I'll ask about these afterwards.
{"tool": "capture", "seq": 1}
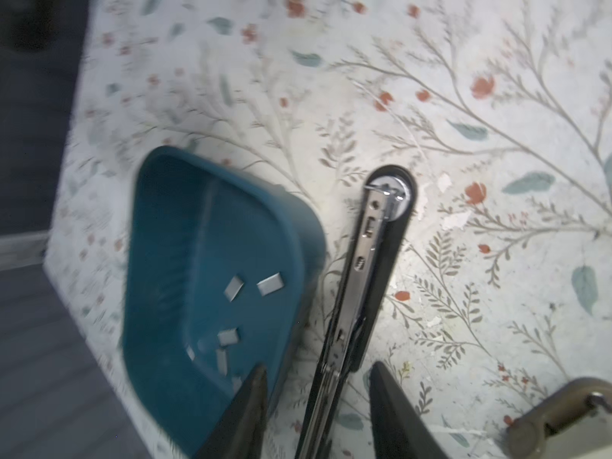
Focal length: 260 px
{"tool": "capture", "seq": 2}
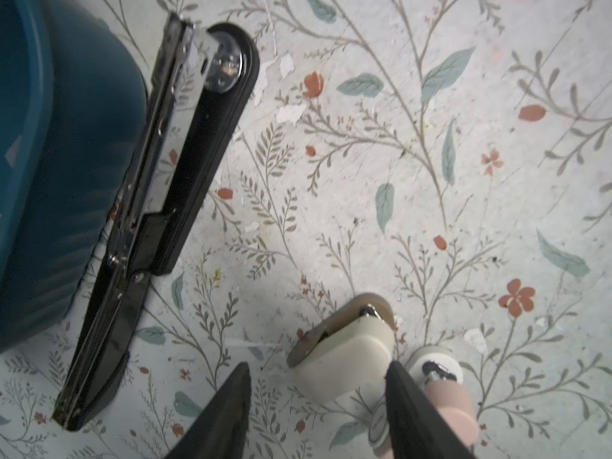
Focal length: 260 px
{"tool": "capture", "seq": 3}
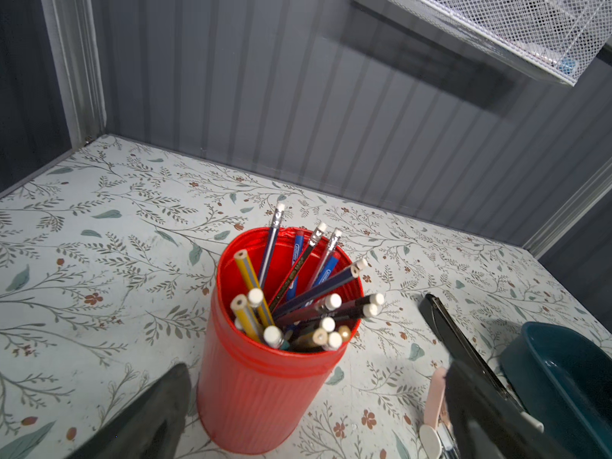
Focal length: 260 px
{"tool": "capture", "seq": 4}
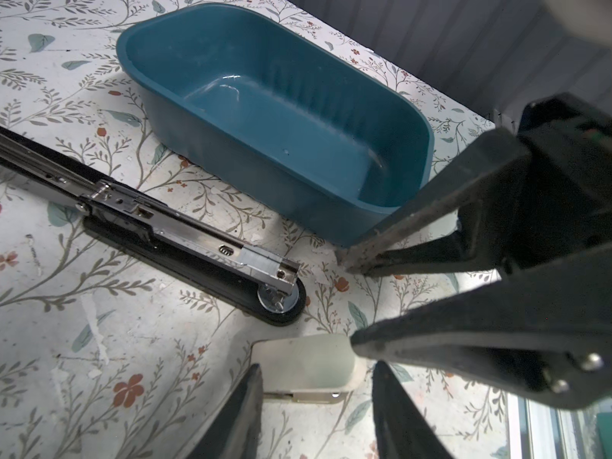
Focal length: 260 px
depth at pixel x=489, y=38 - 433 mm.
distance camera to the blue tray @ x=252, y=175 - 192 mm.
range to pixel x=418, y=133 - 245 mm.
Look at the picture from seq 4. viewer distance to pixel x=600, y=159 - 72 mm.
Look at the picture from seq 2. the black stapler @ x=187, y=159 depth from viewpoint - 155 mm.
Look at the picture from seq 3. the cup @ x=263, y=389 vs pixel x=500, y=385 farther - Pixel x=500, y=385.
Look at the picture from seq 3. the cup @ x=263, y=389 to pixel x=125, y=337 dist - 188 mm.
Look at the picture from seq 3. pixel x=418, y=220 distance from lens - 664 mm.
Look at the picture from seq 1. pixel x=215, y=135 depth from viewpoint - 250 mm.
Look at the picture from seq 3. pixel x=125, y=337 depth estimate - 261 mm.
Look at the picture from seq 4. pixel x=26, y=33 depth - 254 mm.
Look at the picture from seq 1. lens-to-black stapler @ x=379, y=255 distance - 172 mm.
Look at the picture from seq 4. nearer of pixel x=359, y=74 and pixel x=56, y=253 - Pixel x=56, y=253.
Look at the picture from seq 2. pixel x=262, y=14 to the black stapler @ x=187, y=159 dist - 86 mm.
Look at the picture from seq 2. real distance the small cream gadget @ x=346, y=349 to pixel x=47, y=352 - 275 mm.
